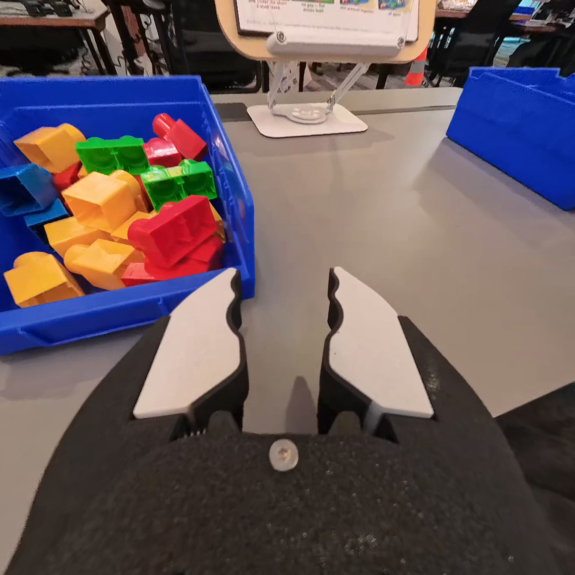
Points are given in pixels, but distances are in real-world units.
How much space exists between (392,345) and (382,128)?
0.572 metres

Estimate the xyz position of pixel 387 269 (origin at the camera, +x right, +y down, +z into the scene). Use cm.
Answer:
(10.5, -1.9, 25.5)

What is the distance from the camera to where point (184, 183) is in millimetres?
244

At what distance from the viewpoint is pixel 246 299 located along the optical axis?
0.222m

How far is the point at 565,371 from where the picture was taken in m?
0.195

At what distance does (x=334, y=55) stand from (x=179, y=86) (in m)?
0.236

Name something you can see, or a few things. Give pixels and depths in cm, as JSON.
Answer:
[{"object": "green two-stud block", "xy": [178, 185], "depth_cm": 23.5}, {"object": "blue bin", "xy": [130, 306], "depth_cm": 15.6}, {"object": "red two-stud block", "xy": [174, 231], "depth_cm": 18.5}, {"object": "grey table", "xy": [358, 217], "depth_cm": 30.8}]

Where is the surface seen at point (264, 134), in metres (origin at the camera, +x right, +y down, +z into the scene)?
(-0.043, -0.281, 0.443)

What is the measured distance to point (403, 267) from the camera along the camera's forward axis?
0.846 ft

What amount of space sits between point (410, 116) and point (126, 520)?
0.743 metres

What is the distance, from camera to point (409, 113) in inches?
22.44

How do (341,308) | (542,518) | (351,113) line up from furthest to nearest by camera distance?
(351,113) → (542,518) → (341,308)

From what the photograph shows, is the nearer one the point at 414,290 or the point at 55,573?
the point at 55,573

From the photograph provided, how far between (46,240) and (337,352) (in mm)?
289

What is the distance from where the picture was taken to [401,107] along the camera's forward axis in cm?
59.6

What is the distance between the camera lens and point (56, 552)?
3.8 cm

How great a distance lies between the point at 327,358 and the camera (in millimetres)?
76

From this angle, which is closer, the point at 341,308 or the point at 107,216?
the point at 341,308
